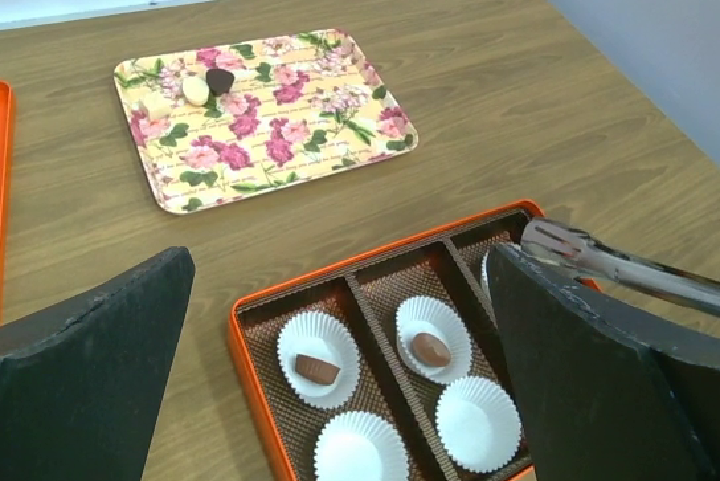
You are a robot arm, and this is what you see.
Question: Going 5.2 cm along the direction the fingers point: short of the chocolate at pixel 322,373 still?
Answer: yes

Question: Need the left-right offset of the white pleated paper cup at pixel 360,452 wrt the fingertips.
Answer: The TCP must translate sideways to align with the white pleated paper cup at pixel 360,452, by 1.5 cm right.

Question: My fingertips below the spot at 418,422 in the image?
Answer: No.

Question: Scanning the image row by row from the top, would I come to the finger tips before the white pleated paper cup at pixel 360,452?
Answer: Yes.

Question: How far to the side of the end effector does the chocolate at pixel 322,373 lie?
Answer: To be in line with the chocolate at pixel 322,373, the fingertips should slide 1.5 cm left.

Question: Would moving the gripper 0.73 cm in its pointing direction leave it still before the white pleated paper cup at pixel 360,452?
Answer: yes

